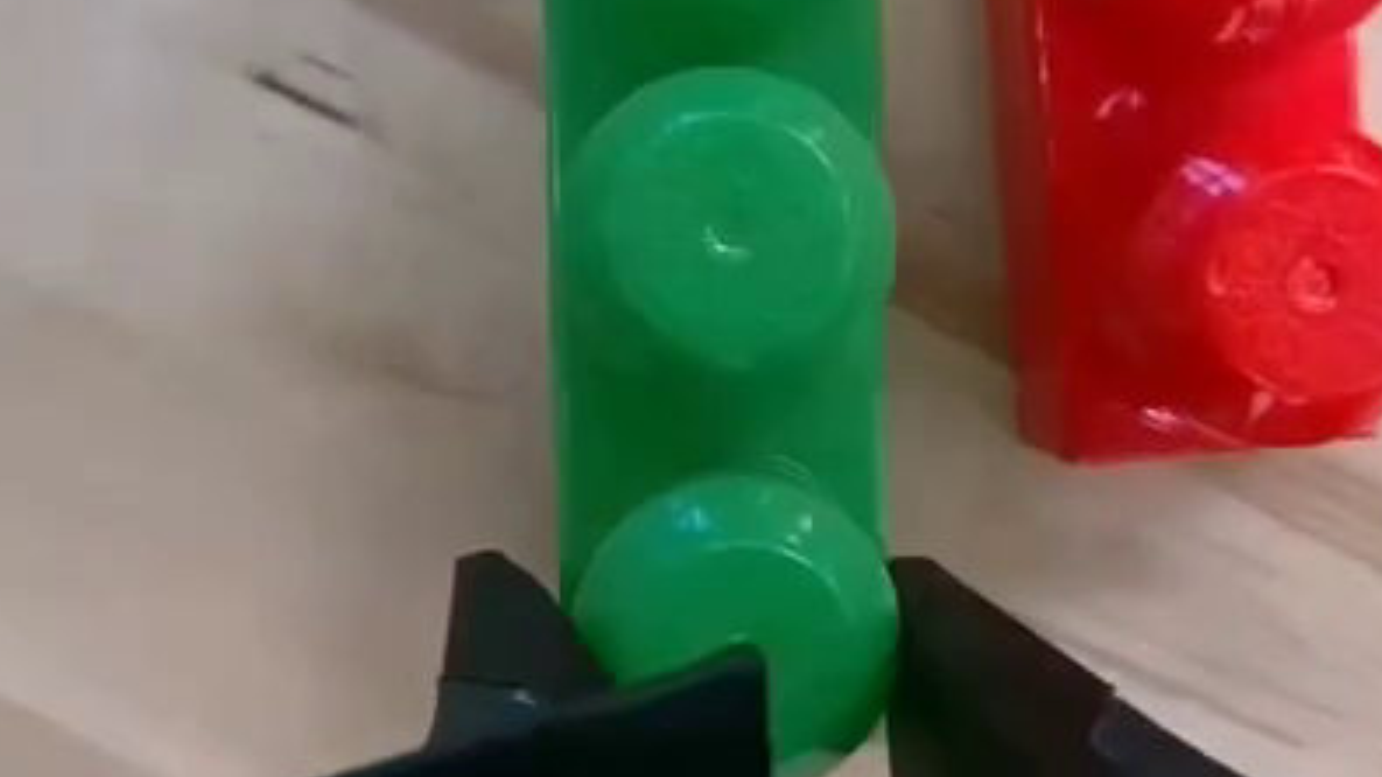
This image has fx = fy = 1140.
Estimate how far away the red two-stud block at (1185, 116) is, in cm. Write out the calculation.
True span ≈ 3.3 cm
Edges: (994, 125), (1361, 108)
Span in the image = √((1361 - 994)² + (125 - 108)²) = 367 px
Depth = focal length × true span / span in the image = 1140 × 3.3 / 367 = 10.3 cm
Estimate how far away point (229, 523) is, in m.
0.125
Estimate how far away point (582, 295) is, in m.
0.086
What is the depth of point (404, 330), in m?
0.124
